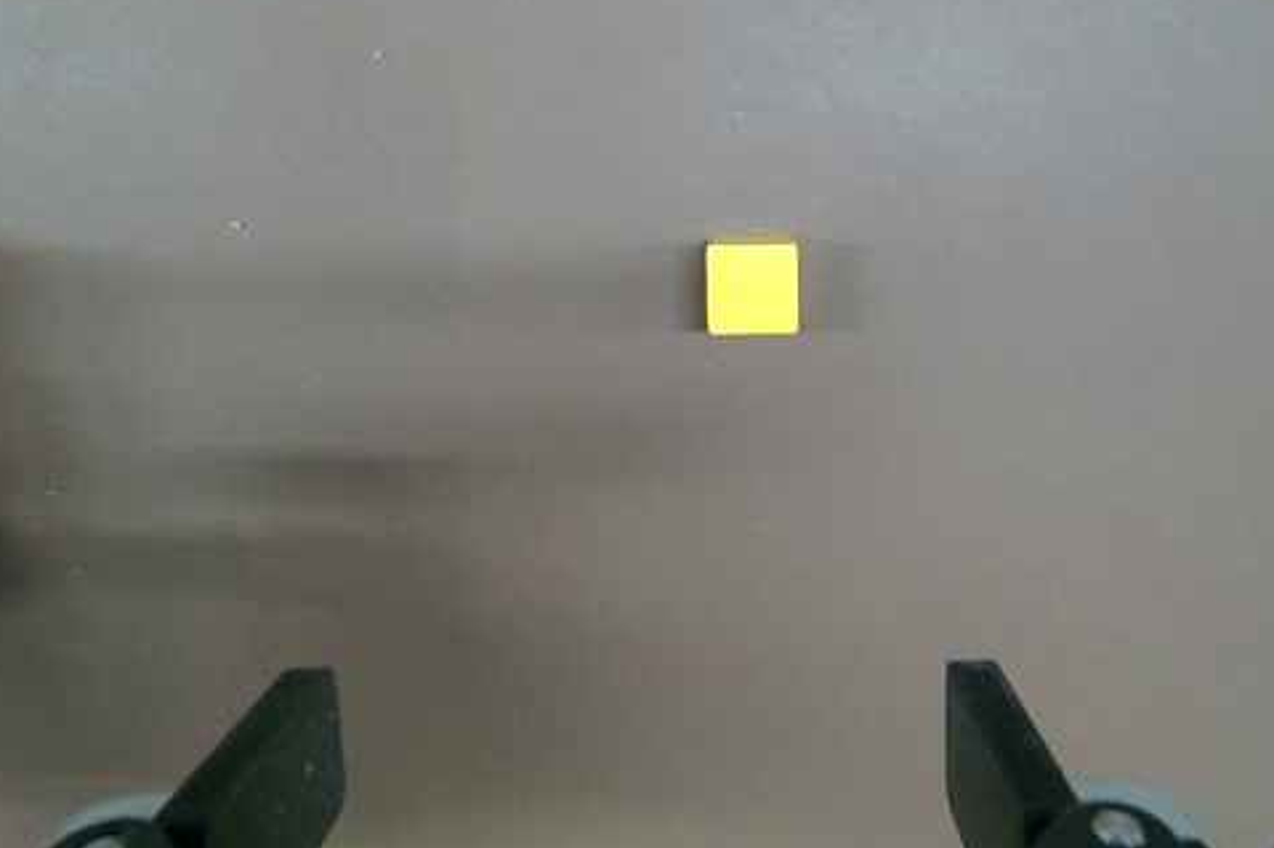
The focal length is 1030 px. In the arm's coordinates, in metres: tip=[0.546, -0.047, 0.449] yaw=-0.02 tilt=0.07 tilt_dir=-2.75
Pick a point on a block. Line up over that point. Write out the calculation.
Block: pixel (748, 269)
Spot straight below the gripper: (732, 309)
Gap right in the image ≈ 0.010 m
Gap up in the image ≈ 0.022 m
Image right, in the arm's axes = (cos(yaw), sin(yaw)) = (cos(-0.02), sin(-0.02)) = (1.000, -0.020)
Image up, in the arm's axes = (-sin(yaw), cos(yaw)) = (0.020, 1.000)
Move = gap right × image right + gap up × image up = 0.010 × (1.000, -0.020) + 0.022 × (0.020, 1.000) = (0.010, 0.022) m
Goal = tip + move = (0.546, -0.047) + (0.010, 0.022) = (0.556, -0.025) m
Distance to move = √(0.010² + 0.022²) = 0.024 m
Lined up before moving (within 0.02 m)? 0.024 ≥ 0.02, so no
